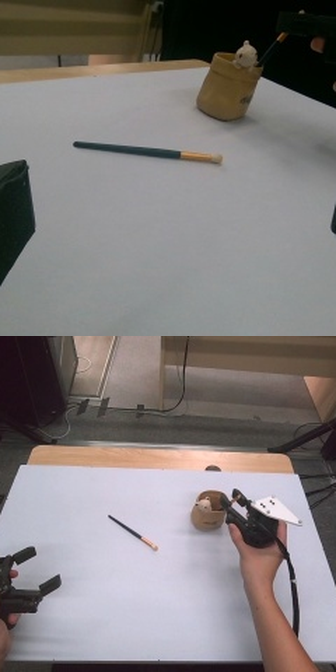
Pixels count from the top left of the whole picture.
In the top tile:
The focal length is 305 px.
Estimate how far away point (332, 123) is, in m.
0.514
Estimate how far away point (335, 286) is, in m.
0.220
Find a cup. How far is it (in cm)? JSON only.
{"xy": [227, 88], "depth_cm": 40.8}
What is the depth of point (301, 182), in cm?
33.5
